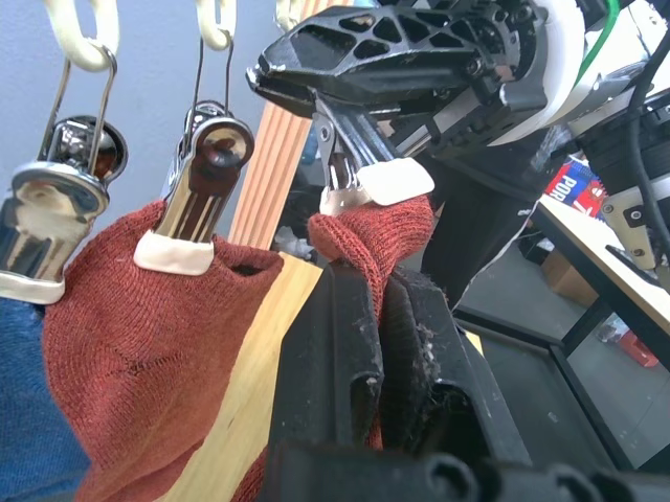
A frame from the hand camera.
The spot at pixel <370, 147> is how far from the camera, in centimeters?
10 centimeters

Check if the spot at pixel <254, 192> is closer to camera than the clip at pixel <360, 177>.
nope

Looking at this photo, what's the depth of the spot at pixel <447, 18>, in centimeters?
13 centimeters

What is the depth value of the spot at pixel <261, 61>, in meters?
0.11 meters

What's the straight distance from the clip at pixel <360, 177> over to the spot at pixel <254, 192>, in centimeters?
50 centimeters

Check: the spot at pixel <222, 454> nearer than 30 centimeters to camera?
nope

